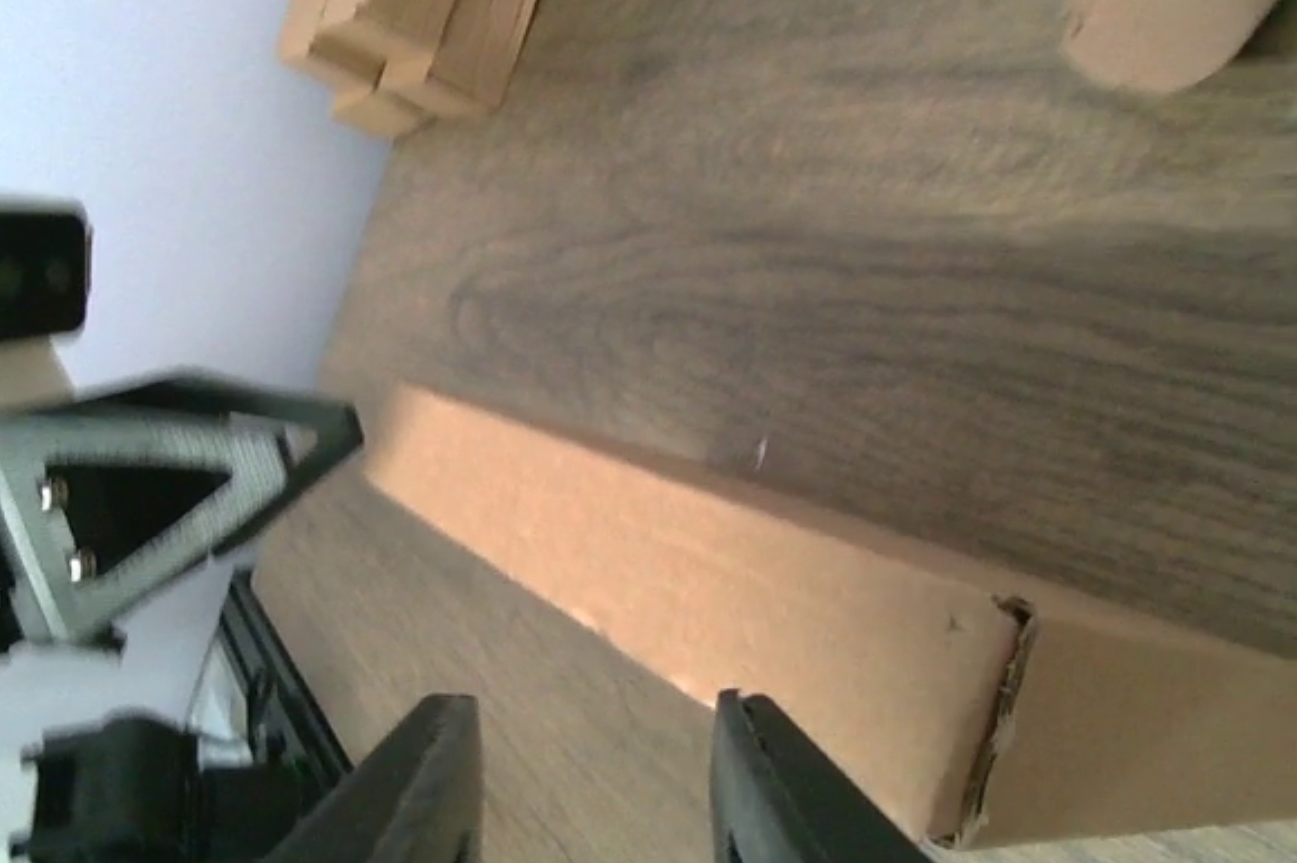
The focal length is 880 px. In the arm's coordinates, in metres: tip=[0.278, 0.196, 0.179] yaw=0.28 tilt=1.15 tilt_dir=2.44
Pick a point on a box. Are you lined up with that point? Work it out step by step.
Box: at (1000, 707)
Going straight down, the gripper lands at: (1198, 782)
Offset right in the image ≈ 0.025 m (as if seen from straight overhead; perspective puts the point's pixel left of the landing spot)
Offset up in the image ≈ 0.004 m
Image right, in the arm's axes = (cos(yaw), sin(yaw)) = (cos(0.28), sin(0.28)) = (0.961, 0.276)
Image up, in the arm's axes = (-sin(yaw), cos(yaw)) = (-0.276, 0.961)
Move = offset right × image right + offset up × image up = 0.025 × (0.961, 0.276) + 0.004 × (-0.276, 0.961) = (0.023, 0.011) m
Target = tip + move = (0.278, 0.196) + (0.023, 0.011) = (0.301, 0.207) m
Distance to move = √(0.023² + 0.011²) = 0.025 m
Lined up (within 0.02 m)? 0.025 ≥ 0.02, so no
